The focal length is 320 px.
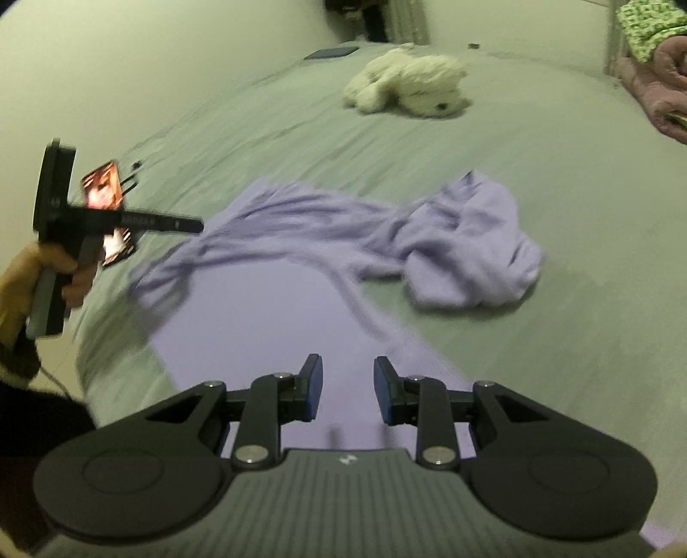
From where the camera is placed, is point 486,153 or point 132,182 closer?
point 486,153

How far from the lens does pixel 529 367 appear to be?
0.640ft

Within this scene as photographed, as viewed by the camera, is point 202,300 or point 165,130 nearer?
point 202,300

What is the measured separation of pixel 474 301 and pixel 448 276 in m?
0.03

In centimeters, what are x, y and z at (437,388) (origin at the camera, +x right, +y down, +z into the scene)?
(2.6, 3.0, 8.7)

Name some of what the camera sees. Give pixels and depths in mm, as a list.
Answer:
- shirt (343, 274): 277 mm
- lit phone (105, 189): 385 mm

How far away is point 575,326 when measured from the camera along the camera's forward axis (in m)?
0.20

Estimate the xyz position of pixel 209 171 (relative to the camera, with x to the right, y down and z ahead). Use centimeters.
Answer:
(-25.4, -20.9, 52.4)

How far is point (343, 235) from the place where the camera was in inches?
12.26

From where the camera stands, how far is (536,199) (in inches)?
12.33

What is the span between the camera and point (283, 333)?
0.25 metres

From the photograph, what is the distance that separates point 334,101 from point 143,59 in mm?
1339

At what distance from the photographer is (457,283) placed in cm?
23.5

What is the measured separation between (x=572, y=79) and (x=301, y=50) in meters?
1.92

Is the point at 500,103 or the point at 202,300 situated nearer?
the point at 202,300

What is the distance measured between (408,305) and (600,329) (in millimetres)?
166

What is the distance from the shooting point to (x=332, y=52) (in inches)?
50.72

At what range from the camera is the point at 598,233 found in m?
0.26
